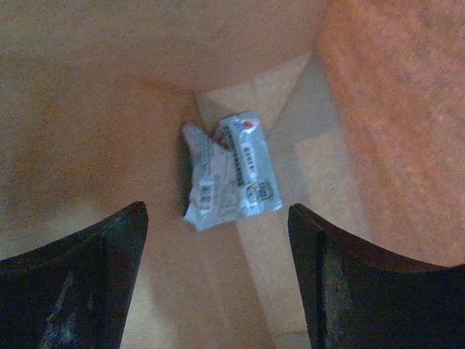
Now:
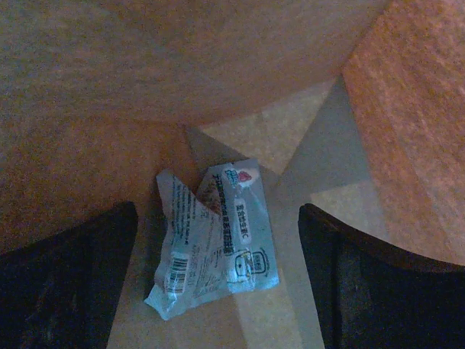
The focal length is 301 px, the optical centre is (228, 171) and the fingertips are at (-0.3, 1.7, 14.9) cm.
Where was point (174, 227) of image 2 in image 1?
[199, 163]
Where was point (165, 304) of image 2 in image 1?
[198, 218]
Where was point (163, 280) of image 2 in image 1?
[195, 200]
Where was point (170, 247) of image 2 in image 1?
[198, 177]
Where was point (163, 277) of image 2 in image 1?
[196, 198]
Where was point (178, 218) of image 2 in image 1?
[201, 156]
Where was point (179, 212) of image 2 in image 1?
[201, 152]
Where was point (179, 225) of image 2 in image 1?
[203, 161]
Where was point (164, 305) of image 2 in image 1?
[198, 219]
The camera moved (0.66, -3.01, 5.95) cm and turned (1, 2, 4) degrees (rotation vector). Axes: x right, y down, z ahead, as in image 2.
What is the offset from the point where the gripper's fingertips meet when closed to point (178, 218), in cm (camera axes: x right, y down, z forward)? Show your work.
In image 1: (201, 156)
Lens distortion: small
With the camera's turn undone = (201, 156) rotated by (-1, -2, -4) degrees = (190, 164)
Disparity in y = 164 - 218 = -54 px
Pixels from centre = 164 - 171 = -7 px
Depth = (focal length * move down - pixels from centre * move ahead) / disparity = (301 * (-3.01) - (-7) * 5.95) / (-54) = (-906.01 - (-41.65)) / (-54) = -864.36 / (-54) = 16.0 cm
Right of the camera = (x - centre x) * depth / focal length = (178 - 228) * 16.0 / 301 = -2.7 cm
Down from the camera = (y - centre y) * depth / focal length = (218 - 171) * 16.0 / 301 = 2.5 cm
Offset = (right, down, depth) - fingertips = (-2.7, 2.5, 16.0) - (-0.3, 1.7, 14.9) = (-2.4, 0.8, 1.1) cm
Between the fingers? maybe
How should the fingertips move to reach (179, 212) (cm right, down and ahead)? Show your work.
In image 1: (201, 152)
Lens distortion: small
With the camera's turn undone = (201, 152) rotated by (-1, -2, -4) degrees = (189, 160)
Disparity in y = 160 - 212 = -52 px
Pixels from centre = 160 - 171 = -11 px
Depth = (focal length * move down - pixels from centre * move ahead) / disparity = (301 * (-3.01) - (-11) * 5.95) / (-52) = (-906.01 - (-65.45)) / (-52) = -840.56 / (-52) = 16.2 cm
Right of the camera = (x - centre x) * depth / focal length = (179 - 228) * 16.2 / 301 = -2.6 cm
Down from the camera = (y - centre y) * depth / focal length = (212 - 171) * 16.2 / 301 = 2.2 cm
Offset = (right, down, depth) - fingertips = (-2.6, 2.2, 16.2) - (-0.3, 1.7, 14.9) = (-2.3, 0.5, 1.3) cm
Between the fingers? maybe
